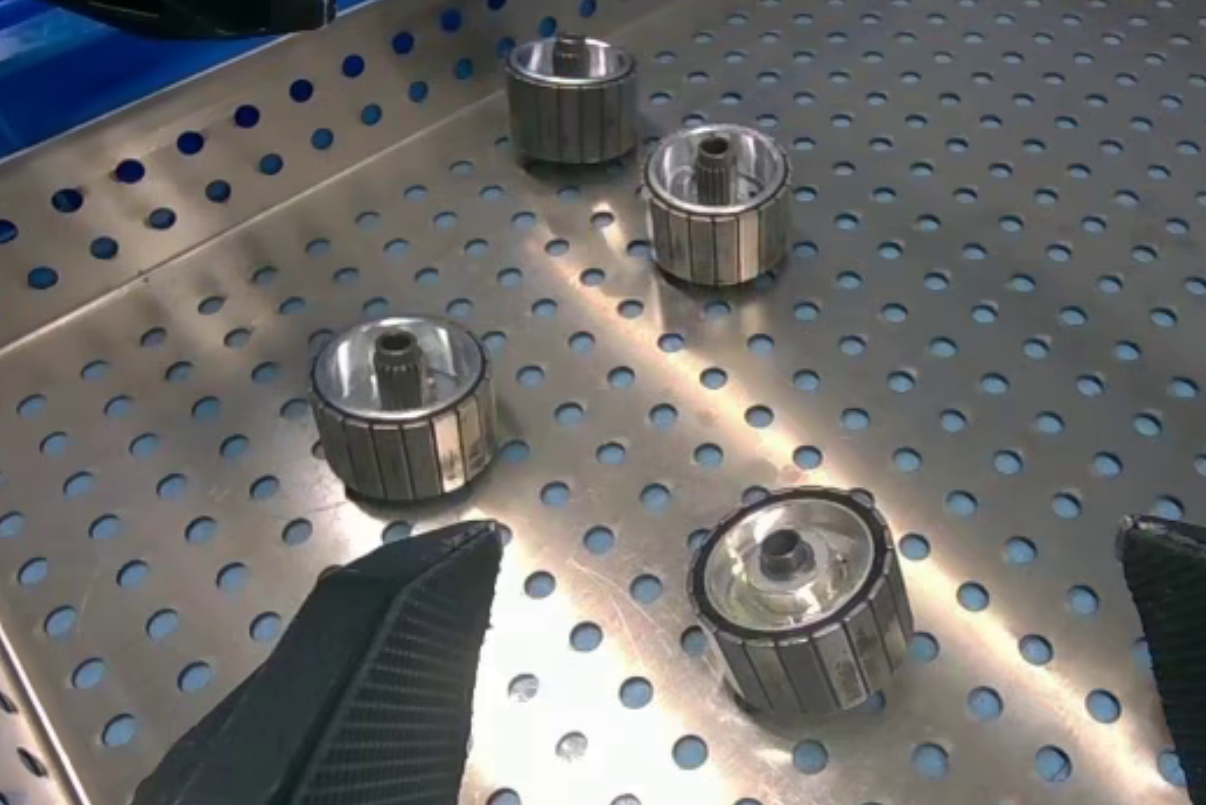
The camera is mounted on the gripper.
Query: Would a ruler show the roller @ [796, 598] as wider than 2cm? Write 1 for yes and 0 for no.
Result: 1
